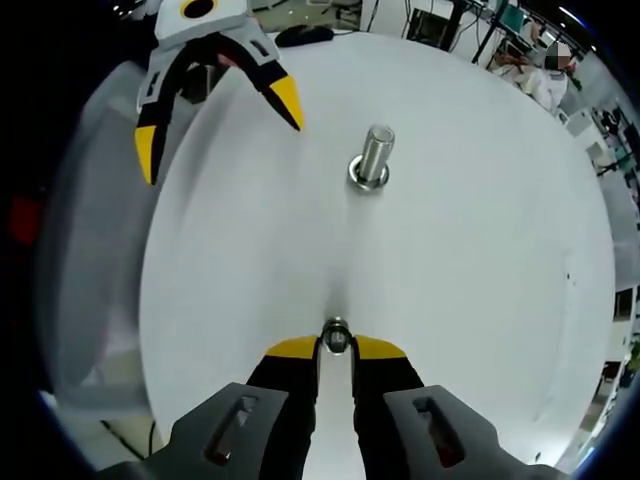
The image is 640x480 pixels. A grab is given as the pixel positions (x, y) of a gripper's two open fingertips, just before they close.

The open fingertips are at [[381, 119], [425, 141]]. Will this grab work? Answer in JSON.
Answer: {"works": false, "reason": "misses"}

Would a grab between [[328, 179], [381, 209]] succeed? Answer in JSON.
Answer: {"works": false, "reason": "misses"}

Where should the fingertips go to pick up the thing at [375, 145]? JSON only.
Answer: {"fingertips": [[350, 146], [398, 174]]}

